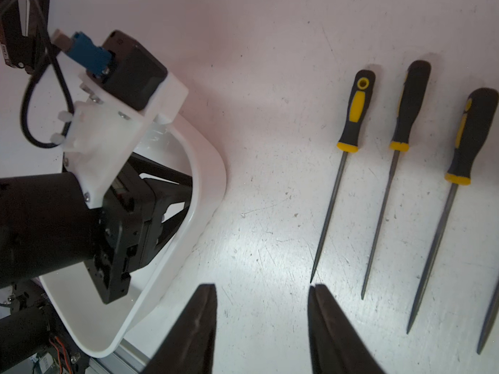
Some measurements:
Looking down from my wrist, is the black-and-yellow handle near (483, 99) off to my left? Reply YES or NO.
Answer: NO
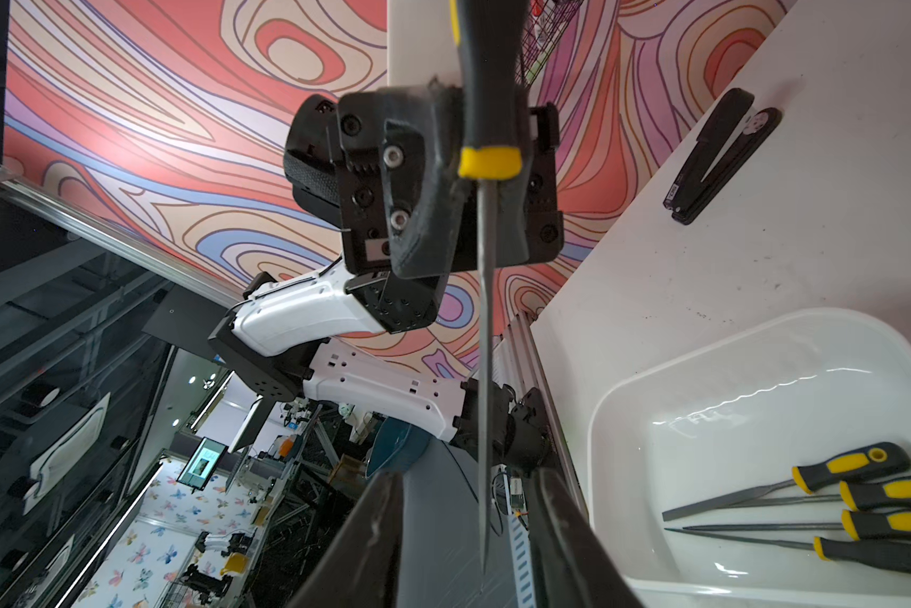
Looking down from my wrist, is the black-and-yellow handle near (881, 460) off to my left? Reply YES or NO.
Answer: NO
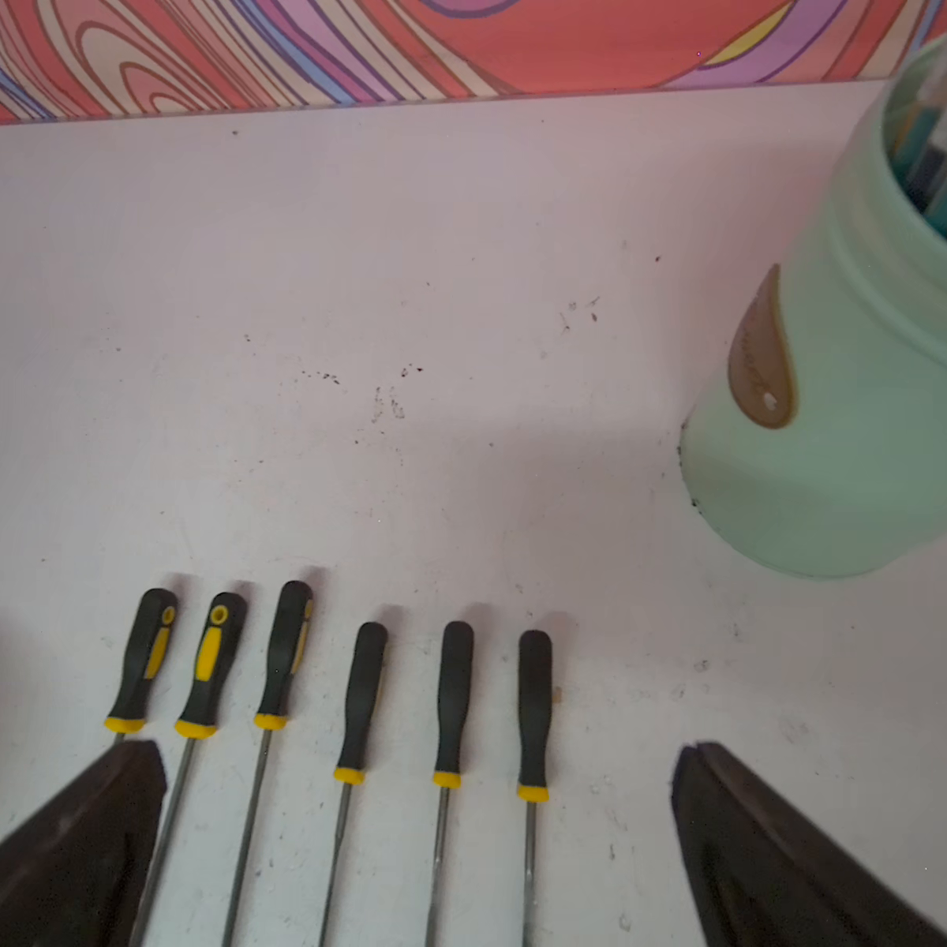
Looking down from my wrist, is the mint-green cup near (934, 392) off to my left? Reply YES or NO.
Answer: NO
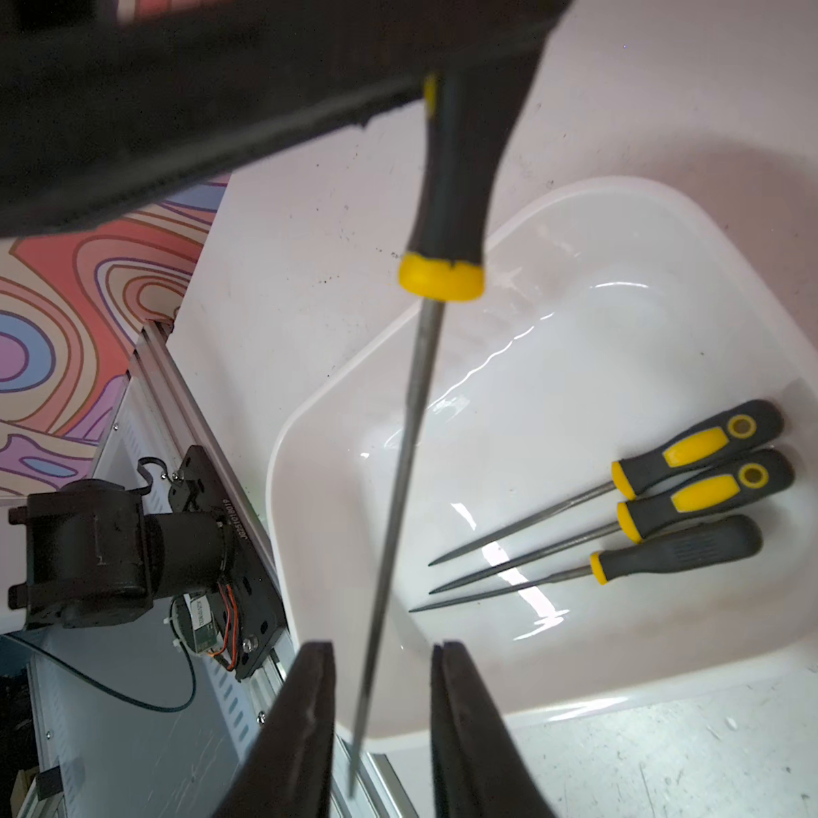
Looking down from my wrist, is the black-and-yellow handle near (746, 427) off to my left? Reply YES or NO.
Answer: NO
